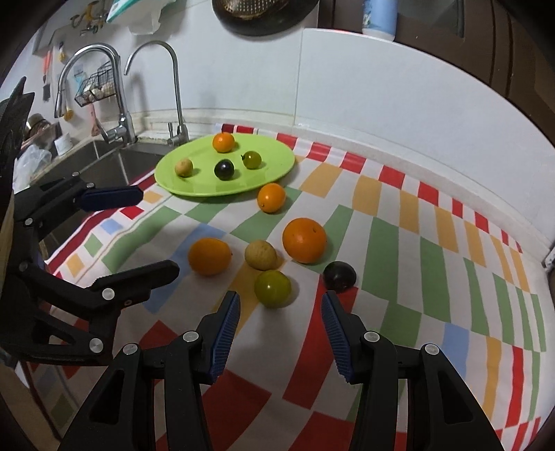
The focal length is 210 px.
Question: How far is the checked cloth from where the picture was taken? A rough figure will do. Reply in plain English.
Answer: Looks like 206 mm.

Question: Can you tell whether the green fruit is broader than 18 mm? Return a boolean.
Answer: True

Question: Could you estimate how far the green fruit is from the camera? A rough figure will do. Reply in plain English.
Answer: That's 153 mm.

